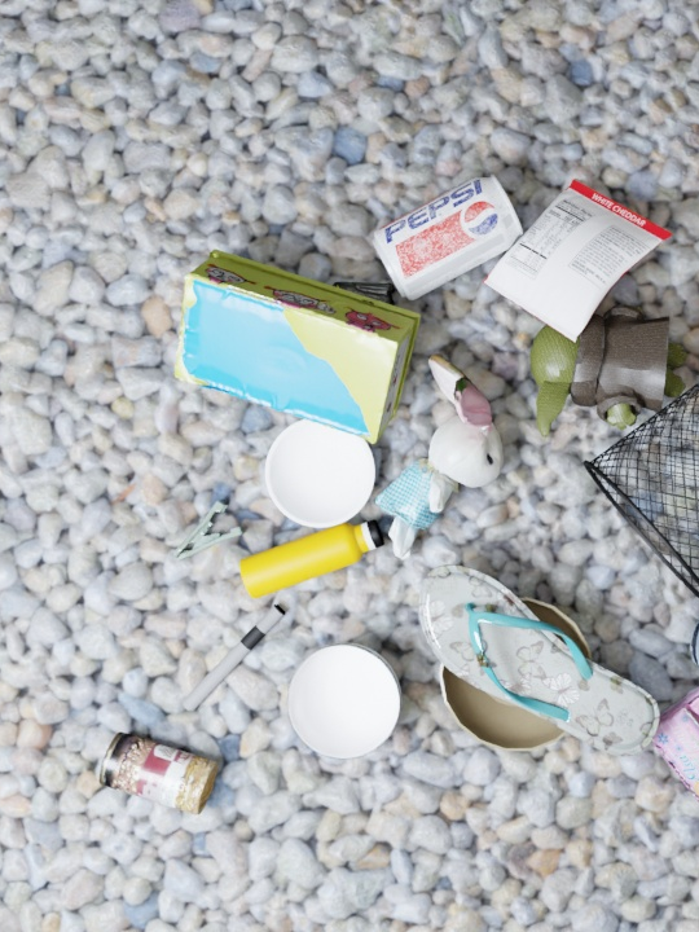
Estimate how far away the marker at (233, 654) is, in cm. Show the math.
Edge pixels: (285, 605), (185, 709)
True size across the line of sight ≈ 14.8 cm
Apparent size = sqrt((285 - 185)^2 + (709 - 605)^2) = 144 px
Focal length ≈ 1190 px
Distance from the camera = focal length * true size / apparent size = 1190 * 14.8 / 144 = 122.3 cm
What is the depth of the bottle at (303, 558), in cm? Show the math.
Edge pixels: (242, 581), (381, 531)
True size across the line of sight ≈ 15.0 cm
Apparent size = sqrt((381 - 242)^2 + (581 - 531)^2) = 148 px
Distance from the camera = focal length * true size / apparent size = 1190 * 15.0 / 148 = 120.6 cm
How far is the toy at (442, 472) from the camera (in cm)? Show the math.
Edge pixels: (468, 377), (399, 558)
True size across the line of sight ≈ 19.2 cm
Apparent size = sqrt((468 - 399)^2 + (558 - 377)^2) = 194 px
Distance from the camera = focal length * true size / apparent size = 1190 * 19.2 / 194 = 117.8 cm
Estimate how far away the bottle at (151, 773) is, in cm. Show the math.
Edge pixels: (104, 753), (212, 788)
True size across the line of sight ≈ 11.5 cm
Apparent size = sqrt((212 - 104)^2 + (788 - 753)^2) = 114 px
Distance from the camera = focal length * true size / apparent size = 1190 * 11.5 / 114 = 120.0 cm
